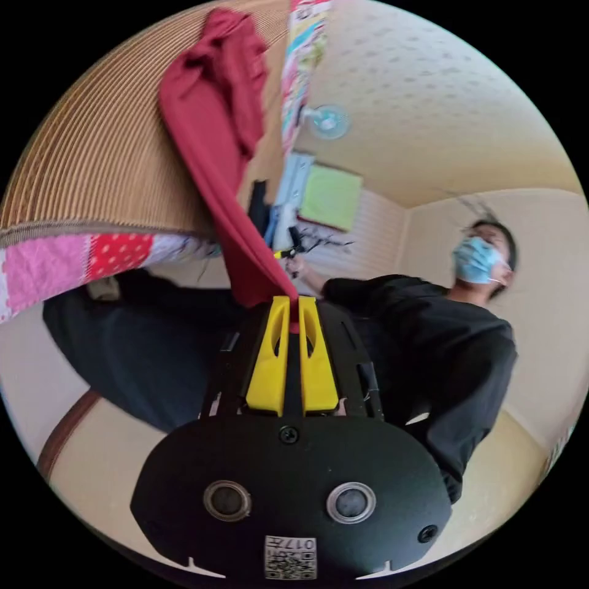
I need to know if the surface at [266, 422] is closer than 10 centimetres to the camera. Yes.
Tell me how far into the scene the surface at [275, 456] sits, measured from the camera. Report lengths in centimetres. 4.0 centimetres.
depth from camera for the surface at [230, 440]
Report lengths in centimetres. 4.3 centimetres.
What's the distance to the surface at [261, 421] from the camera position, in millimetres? 50 millimetres.
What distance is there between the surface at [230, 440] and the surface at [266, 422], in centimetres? 1.4 centimetres.
